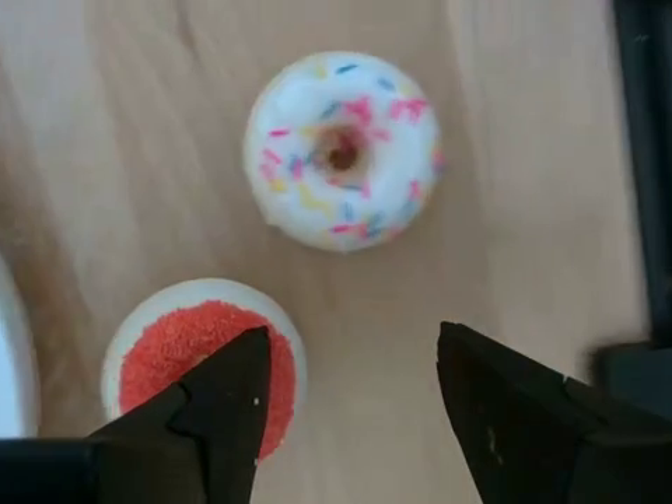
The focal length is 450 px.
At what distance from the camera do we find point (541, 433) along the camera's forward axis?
0.220 feet

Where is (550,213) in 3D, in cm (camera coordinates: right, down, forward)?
(6.4, -1.1, 13.8)

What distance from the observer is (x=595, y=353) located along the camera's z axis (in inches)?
5.65

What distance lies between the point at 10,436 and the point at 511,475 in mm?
121

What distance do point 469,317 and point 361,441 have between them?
50 millimetres

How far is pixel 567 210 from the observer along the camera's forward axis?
0.456 ft

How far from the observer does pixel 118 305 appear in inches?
4.97

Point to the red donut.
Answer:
[193,356]

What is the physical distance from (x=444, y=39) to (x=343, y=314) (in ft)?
0.273

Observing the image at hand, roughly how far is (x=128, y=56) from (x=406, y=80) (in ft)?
0.247

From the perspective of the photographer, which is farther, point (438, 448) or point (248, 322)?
point (438, 448)

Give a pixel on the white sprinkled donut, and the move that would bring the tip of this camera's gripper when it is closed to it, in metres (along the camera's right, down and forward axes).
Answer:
(339,149), offset (-0.003, -0.046, 0.005)

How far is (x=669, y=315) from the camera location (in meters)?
0.144

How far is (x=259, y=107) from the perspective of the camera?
11.4 cm

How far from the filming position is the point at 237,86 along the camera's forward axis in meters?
0.124

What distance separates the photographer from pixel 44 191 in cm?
12.1

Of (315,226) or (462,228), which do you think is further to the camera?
(462,228)

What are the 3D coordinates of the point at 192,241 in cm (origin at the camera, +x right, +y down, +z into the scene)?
(-4.1, -0.3, 12.7)
